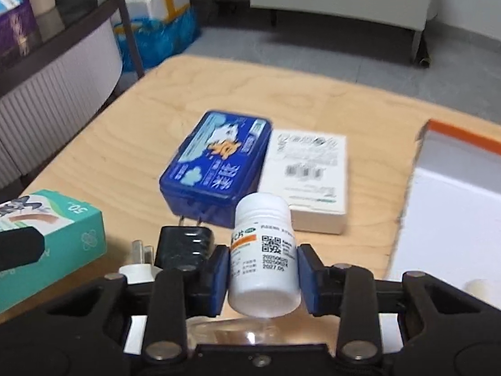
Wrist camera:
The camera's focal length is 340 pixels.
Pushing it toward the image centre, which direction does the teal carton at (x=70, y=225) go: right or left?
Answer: Right.
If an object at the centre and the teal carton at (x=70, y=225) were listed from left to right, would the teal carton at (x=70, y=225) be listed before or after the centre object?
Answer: Before.
